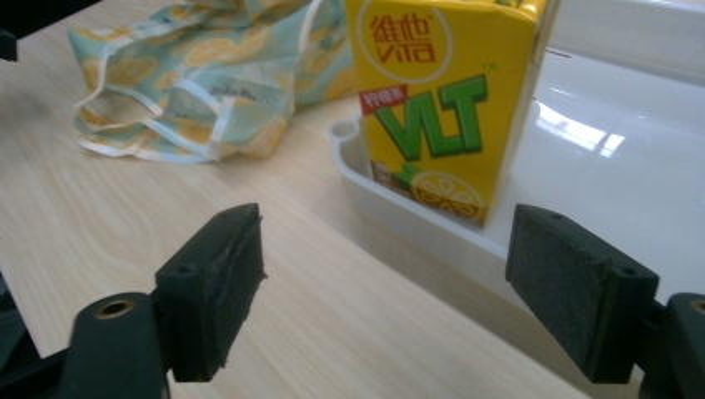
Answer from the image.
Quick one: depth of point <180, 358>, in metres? 0.067 metres.
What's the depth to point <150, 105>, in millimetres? 297 millimetres.
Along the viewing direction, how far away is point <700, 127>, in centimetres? 19.7 centimetres.
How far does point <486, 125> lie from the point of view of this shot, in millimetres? 132 millimetres.
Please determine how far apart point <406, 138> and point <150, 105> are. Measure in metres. 0.241 metres.
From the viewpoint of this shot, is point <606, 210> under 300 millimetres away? Yes.
